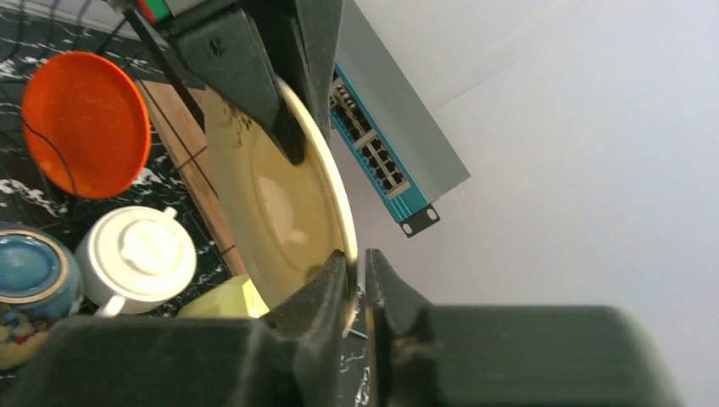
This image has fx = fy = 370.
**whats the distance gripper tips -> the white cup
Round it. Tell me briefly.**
My estimate: 30 centimeters.

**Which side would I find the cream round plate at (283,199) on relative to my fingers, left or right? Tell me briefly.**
left

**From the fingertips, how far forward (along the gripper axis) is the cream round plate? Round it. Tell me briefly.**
5 centimeters more.

